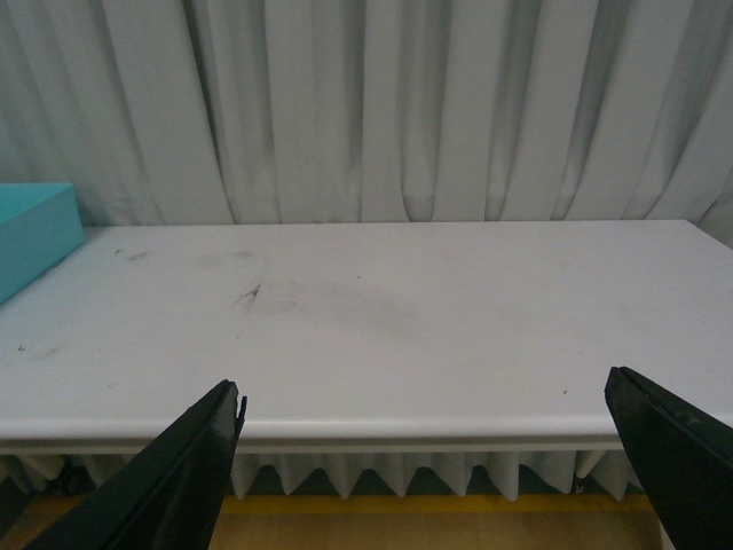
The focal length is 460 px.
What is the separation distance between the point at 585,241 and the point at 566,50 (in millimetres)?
280

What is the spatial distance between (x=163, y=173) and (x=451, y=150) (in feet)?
1.464

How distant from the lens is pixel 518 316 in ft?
1.830

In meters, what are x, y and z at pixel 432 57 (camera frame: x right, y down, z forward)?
(0.092, -0.312, 0.636)

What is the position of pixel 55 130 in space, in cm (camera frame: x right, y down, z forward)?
(-46.1, -22.3, 66.9)

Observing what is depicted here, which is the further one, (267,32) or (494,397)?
(267,32)

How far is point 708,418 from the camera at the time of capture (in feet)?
0.259

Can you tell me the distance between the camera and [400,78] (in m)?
0.638

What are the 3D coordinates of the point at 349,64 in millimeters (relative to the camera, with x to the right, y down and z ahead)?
(-24, -301, 633)

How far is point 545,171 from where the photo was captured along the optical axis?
70.8cm

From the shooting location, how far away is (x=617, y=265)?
0.646m

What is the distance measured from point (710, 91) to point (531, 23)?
0.278 meters

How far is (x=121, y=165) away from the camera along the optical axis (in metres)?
0.697

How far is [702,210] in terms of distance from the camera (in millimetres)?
768

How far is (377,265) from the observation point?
0.657 m

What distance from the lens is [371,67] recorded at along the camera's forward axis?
0.623 m

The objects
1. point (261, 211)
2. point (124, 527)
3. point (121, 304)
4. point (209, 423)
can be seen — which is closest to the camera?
point (124, 527)

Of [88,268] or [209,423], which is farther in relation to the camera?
[88,268]

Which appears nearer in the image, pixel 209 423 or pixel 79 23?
pixel 209 423

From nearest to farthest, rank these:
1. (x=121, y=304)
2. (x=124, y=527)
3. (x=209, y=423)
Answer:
(x=124, y=527) → (x=209, y=423) → (x=121, y=304)

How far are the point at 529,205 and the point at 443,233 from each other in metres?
0.149

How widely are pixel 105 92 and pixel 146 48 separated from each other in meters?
0.092

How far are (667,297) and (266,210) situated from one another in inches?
23.38
